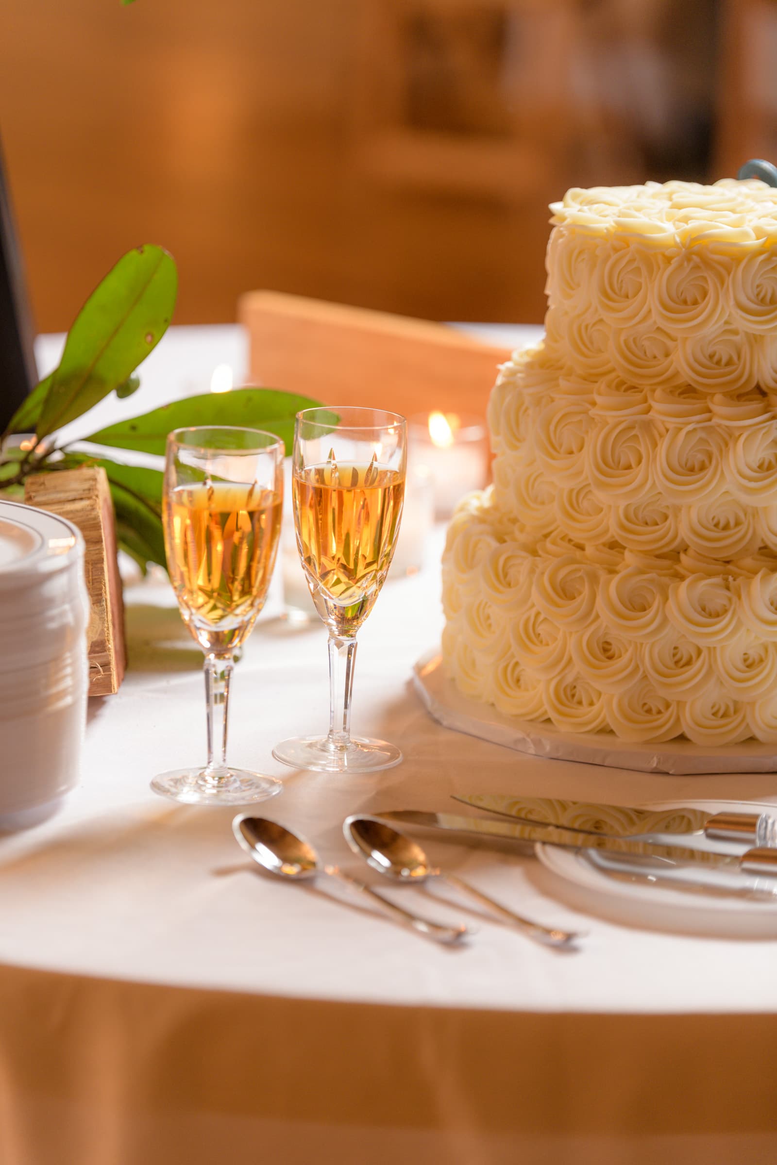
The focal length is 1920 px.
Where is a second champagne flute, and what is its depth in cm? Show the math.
Pixel: (221, 579)
Opposite edges: (214, 803), (225, 425)
Size in the image = sqrt((225 - 214)^2 + (803 - 425)^2) = 378 px
Real size: about 17.6 cm
Depth = focal length * real size / size in the image = 1920 * 17.6 / 378 = 89.4 cm
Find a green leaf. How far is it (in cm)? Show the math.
Pixel: (209, 414)
Opposite edges: (85, 440), (332, 414)
Size in the image = sqrt((332 - 85)^2 + (440 - 414)^2) = 248 px
Real size: about 14.8 cm
Depth = focal length * real size / size in the image = 1920 * 14.8 / 248 = 114.6 cm
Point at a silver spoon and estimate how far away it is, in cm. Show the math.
Pixel: (419, 869)
Opposite edges: (343, 825), (571, 941)
Size in the image = sqrt((571 - 343)^2 + (941 - 825)^2) = 256 px
Real size: about 11.4 cm
Depth = focal length * real size / size in the image = 1920 * 11.4 / 256 = 85.5 cm
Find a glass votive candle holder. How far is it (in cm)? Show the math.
Pixel: (450, 455)
Opposite edges: (438, 412), (459, 500)
Size in the image = sqrt((459 - 438)^2 + (500 - 412)^2) = 90 px
Real size: about 7.0 cm
Depth = focal length * real size / size in the image = 1920 * 7.0 / 90 = 149.3 cm
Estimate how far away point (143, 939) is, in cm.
80.5
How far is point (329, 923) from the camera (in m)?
0.819
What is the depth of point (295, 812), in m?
0.909
